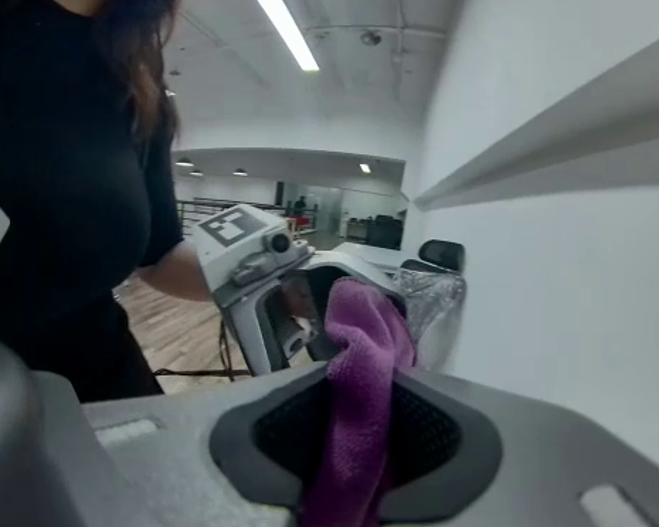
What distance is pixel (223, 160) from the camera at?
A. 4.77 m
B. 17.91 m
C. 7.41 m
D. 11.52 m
A.
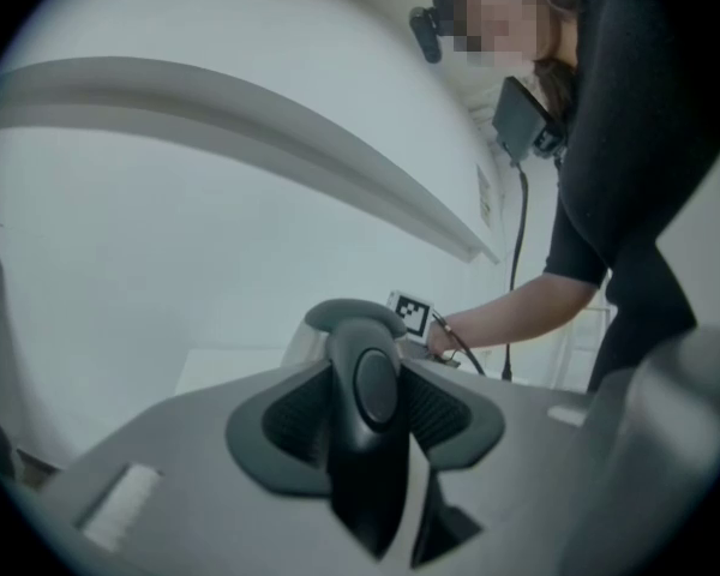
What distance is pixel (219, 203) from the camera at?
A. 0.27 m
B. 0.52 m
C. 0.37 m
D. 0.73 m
C.
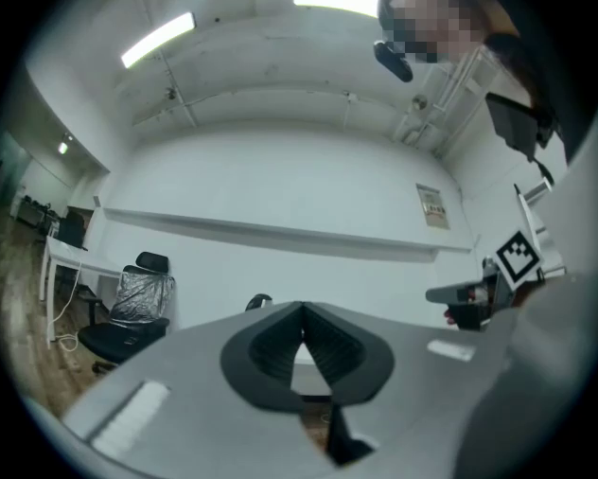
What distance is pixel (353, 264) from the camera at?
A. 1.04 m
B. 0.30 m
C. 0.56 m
A.
